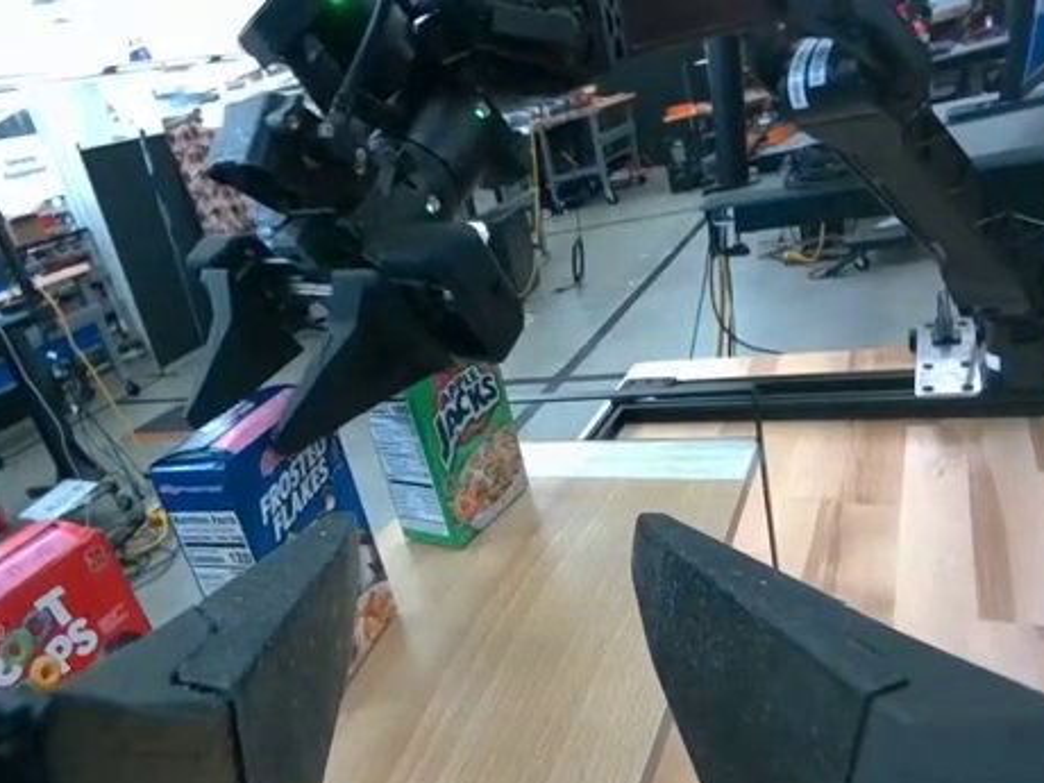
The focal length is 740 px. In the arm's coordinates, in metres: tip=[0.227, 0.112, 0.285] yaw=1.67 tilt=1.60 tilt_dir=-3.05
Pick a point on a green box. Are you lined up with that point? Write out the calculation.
Green box: pixel (448, 443)
Going straight down, the gripper lands: below the picture
Gap right in the picture ~ -0.024 m
Gap up in the picture ~ 0.269 m
Picture right, in the arm's axes = (cos(yaw), sin(yaw)) = (cos(1.67), sin(1.67)) = (-0.099, 0.995)
Picture up, in the arm's axes = (-sin(yaw), cos(yaw)) = (-0.995, -0.099)
Move = gap right * picture right + gap up * picture up = -0.024 * (-0.099, 0.995) + 0.269 * (-0.995, -0.099) = (-0.265, -0.051) m
New position = tip + move = (0.227, 0.112) + (-0.265, -0.051) = (-0.038, 0.061) m
Length of the move = sqrt((-0.265)**2 + (-0.051)**2) = 0.270 m
Lined up (within 0.02 m)? 0.270 >= 0.02, so no
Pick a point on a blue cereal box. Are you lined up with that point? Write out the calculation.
Blue cereal box: pixel (246, 495)
Going straight down, the gripper lands: below the picture
Gap right in the picture ~ -0.095 m
Gap up in the picture ~ 0.158 m
Picture right, in the arm's axes = (cos(yaw), sin(yaw)) = (cos(1.67), sin(1.67)) = (-0.099, 0.995)
Picture up, in the arm's axes = (-sin(yaw), cos(yaw)) = (-0.995, -0.099)
Move = gap right * picture right + gap up * picture up = -0.095 * (-0.099, 0.995) + 0.158 * (-0.995, -0.099) = (-0.148, -0.110) m
New position = tip + move = (0.227, 0.112) + (-0.148, -0.110) = (0.079, 0.002) m
Length of the move = sqrt((-0.148)**2 + (-0.110)**2) = 0.184 m
Lined up (within 0.02 m)? 0.184 >= 0.02, so no
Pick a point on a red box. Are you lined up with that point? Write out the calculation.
Red box: pixel (12, 622)
Going straight down, the gripper lands: below the picture
Gap right in the picture ~ -0.150 m
Gap up in the picture ~ 0.088 m
Picture right, in the arm's axes = (cos(yaw), sin(yaw)) = (cos(1.67), sin(1.67)) = (-0.099, 0.995)
Picture up, in the arm's axes = (-sin(yaw), cos(yaw)) = (-0.995, -0.099)
Move = gap right * picture right + gap up * picture up = -0.150 * (-0.099, 0.995) + 0.088 * (-0.995, -0.099) = (-0.073, -0.158) m
New position = tip + move = (0.227, 0.112) + (-0.073, -0.158) = (0.154, -0.046) m
Length of the move = sqrt((-0.073)**2 + (-0.158)**2) = 0.174 m
Lined up (within 0.02 m)? 0.174 >= 0.02, so no
